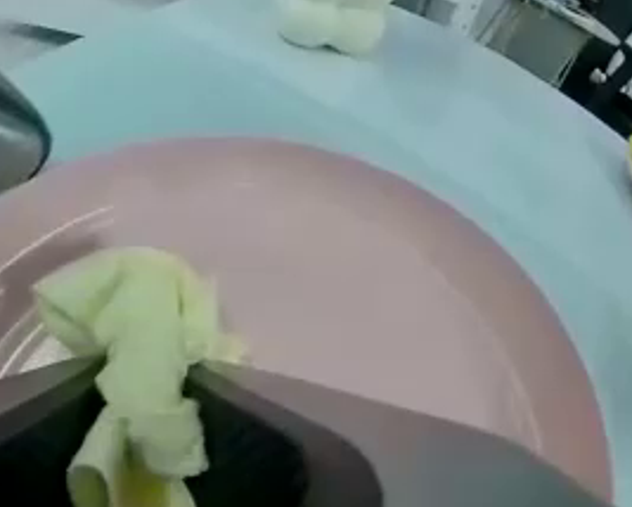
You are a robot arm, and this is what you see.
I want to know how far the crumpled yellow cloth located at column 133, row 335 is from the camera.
~92 millimetres
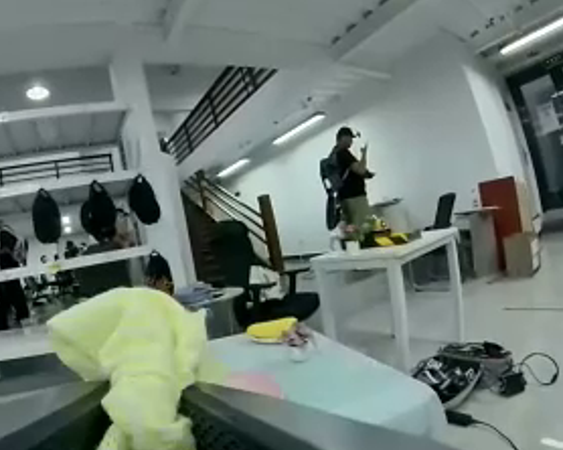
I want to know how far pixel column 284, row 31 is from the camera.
~2992 millimetres
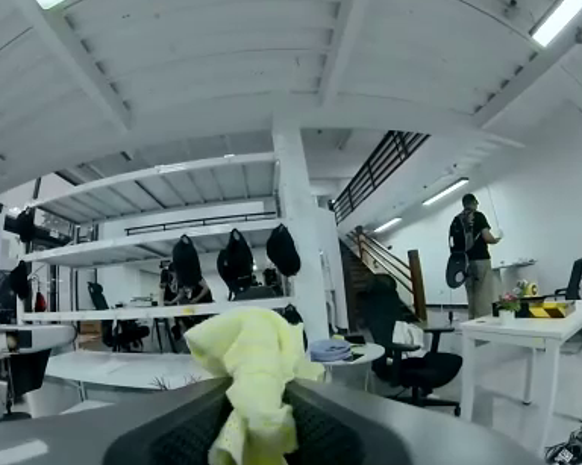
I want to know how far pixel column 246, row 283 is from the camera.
~1108 millimetres
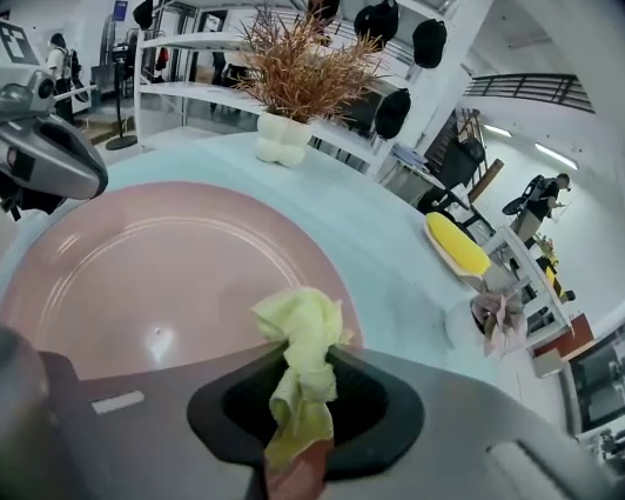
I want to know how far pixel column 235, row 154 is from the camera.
~276 millimetres
